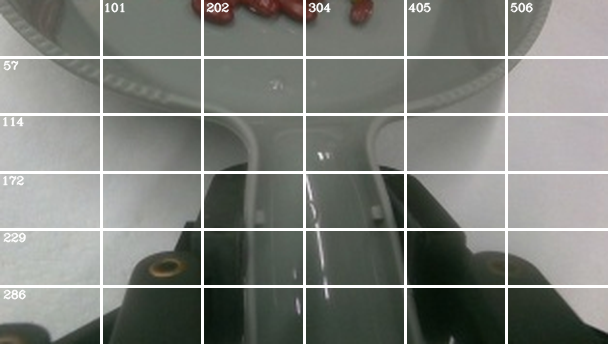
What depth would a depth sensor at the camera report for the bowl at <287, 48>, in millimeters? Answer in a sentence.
It's about 161 mm away.
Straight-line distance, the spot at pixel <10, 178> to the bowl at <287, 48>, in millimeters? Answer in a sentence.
I get 103 mm.
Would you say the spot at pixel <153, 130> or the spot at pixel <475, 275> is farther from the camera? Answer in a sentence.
The spot at pixel <153, 130> is farther.
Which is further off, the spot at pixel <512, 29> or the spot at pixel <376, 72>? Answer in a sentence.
The spot at pixel <376, 72> is farther.
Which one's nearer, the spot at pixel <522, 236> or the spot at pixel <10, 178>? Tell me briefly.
Going with the spot at pixel <10, 178>.
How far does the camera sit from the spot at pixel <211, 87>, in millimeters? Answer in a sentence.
Its depth is about 138 mm.
